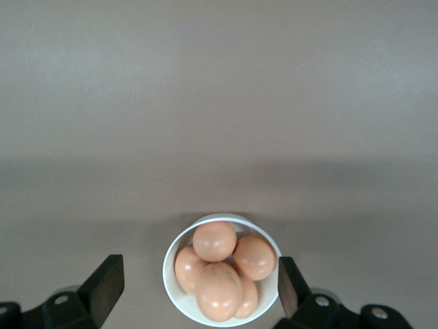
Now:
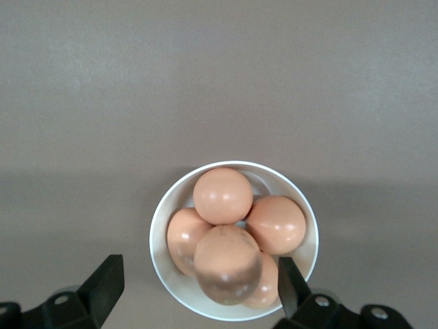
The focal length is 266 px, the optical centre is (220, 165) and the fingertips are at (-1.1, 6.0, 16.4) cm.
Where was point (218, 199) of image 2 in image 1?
[211, 245]
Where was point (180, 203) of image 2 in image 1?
[183, 242]
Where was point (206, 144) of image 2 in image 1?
[202, 196]
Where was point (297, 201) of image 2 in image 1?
[269, 243]
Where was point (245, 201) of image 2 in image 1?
[230, 244]
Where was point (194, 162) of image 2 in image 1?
[194, 208]
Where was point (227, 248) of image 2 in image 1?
[216, 283]
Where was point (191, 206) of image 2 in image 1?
[192, 244]
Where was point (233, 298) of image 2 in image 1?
[222, 316]
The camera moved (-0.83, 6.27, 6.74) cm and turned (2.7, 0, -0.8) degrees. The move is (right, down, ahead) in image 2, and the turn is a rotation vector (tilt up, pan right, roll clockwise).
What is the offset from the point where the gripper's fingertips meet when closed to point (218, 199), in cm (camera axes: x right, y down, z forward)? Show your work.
Match in image 1: (211, 245)
Lens distortion: small
With the camera's turn undone = (211, 245) rotated by (-2.7, 0, 0.8) degrees = (210, 259)
Parallax in y = 259 − 199 = 60 px
Pixels from centre = 259 − 165 = 94 px
Depth = (focal length × move down − pixels from centre × move ahead) / parallax = (266 × 6.27 − 94 × 6.74) / 60 = (1667.82 − 633.56) / 60 = 1034.26 / 60 = 17.2 cm
Right of the camera = (x − centre x) × depth / focal length = (218 − 220) × 17.2 / 266 = -0.1 cm
Down from the camera = (y − centre y) × depth / focal length = (199 − 165) × 17.2 / 266 = 2.2 cm
Offset = (right, down, depth) − fingertips = (-0.1, 2.2, 17.2) − (-1.1, 6.0, 16.4) = (1.0, -3.8, 0.8) cm
Between the fingers? no
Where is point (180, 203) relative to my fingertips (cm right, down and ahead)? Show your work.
Match in image 1: (183, 242)
Lens distortion: small
With the camera's turn undone = (183, 242) rotated by (-2.7, 0, 0.8) degrees = (181, 255)
Parallax in y = 255 − 203 = 52 px
Pixels from centre = 255 − 165 = 90 px
Depth = (focal length × move down − pixels from centre × move ahead) / parallax = (266 × 6.27 − 90 × 6.74) / 52 = (1667.82 − 606.6) / 52 = 1061.22 / 52 = 20.4 cm
Right of the camera = (x − centre x) × depth / focal length = (180 − 220) × 20.4 / 266 = -3.1 cm
Down from the camera = (y − centre y) × depth / focal length = (203 − 165) × 20.4 / 266 = 2.9 cm
Offset = (right, down, depth) − fingertips = (-3.1, 2.9, 20.4) − (-1.1, 6.0, 16.4) = (-2.0, -3.1, 4.0) cm
Between the fingers? no
